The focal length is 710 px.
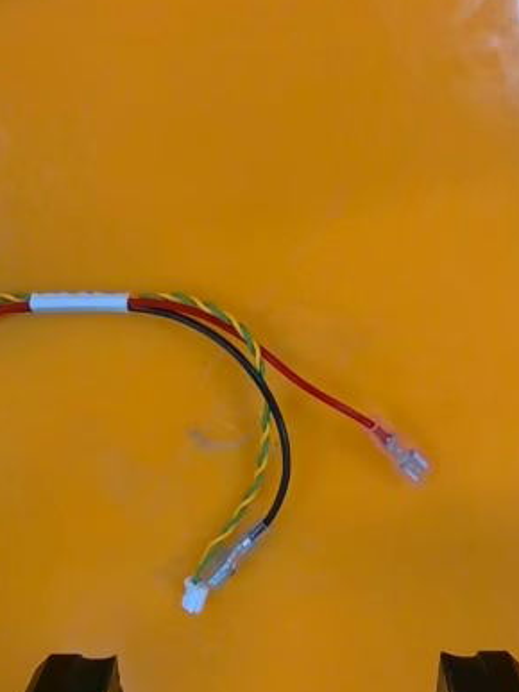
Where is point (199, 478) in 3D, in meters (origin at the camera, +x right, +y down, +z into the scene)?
(-0.015, 0.033, 0.178)

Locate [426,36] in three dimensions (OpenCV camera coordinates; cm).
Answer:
(3.9, -7.2, 16.1)

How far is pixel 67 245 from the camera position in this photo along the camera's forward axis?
169 mm

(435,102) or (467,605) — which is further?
(467,605)

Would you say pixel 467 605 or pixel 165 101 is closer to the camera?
pixel 165 101

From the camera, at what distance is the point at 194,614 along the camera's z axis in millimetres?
184

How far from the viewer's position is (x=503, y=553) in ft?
0.60

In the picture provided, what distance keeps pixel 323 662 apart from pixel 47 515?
0.08 meters

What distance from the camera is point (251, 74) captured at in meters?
0.16

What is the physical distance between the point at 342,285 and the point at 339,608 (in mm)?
85

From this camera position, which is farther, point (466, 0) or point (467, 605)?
point (467, 605)

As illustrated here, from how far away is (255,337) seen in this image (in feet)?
0.57

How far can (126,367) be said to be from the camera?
0.17m

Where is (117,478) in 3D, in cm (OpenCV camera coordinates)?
(-3.5, 3.3, 17.8)

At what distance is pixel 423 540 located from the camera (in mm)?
182

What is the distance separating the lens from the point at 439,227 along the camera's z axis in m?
0.17

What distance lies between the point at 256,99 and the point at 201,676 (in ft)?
0.48

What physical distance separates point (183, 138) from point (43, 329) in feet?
0.19

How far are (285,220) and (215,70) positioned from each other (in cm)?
3.8

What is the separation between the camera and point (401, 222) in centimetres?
16.8

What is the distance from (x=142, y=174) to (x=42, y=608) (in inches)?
4.46
